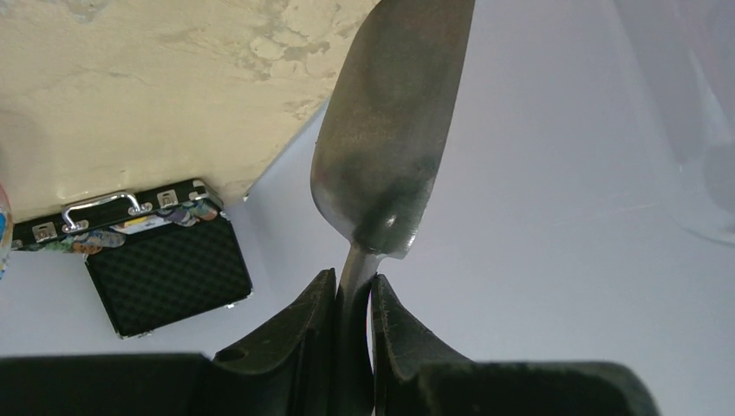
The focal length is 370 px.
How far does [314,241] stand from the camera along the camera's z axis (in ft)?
2.336

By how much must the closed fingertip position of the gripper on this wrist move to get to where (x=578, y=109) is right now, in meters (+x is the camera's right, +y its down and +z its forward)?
(0.165, -0.102, 0.134)

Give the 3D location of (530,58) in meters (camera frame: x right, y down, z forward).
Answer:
(0.127, -0.124, 0.300)

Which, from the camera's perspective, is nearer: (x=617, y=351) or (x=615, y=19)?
(x=615, y=19)

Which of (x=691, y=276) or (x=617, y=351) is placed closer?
(x=691, y=276)

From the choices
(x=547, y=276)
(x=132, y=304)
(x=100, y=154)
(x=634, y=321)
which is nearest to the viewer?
(x=634, y=321)

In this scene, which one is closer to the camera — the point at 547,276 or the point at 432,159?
the point at 432,159

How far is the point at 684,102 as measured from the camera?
0.233 meters

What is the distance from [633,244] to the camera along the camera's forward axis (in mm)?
278

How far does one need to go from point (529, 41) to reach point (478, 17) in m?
0.054

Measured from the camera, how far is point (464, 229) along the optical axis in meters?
0.405

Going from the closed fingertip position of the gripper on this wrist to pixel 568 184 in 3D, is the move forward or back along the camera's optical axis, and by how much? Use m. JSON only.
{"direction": "forward", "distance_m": 0.156}

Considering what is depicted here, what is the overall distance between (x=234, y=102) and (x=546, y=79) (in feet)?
1.045

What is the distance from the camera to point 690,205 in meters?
0.245

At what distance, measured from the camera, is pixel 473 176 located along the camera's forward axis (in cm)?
37.7

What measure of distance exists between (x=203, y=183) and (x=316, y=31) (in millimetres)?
412

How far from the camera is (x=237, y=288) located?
0.861 metres

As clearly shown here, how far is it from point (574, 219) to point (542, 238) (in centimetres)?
3.6

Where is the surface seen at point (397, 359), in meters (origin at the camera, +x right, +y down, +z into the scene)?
(0.004, 0.026, 0.066)

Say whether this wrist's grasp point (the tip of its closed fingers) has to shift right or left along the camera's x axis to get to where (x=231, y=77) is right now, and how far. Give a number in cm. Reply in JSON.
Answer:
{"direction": "left", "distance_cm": 13.2}

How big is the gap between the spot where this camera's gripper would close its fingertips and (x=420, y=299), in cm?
37.0

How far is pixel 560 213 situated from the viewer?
1.038ft

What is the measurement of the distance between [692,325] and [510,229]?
0.149 meters

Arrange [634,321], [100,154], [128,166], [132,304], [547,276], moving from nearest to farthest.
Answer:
[634,321], [547,276], [100,154], [128,166], [132,304]

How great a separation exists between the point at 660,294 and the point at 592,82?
0.537ft

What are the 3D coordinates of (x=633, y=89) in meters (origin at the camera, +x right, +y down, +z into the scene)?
(0.178, -0.083, 0.252)

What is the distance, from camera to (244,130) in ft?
1.660
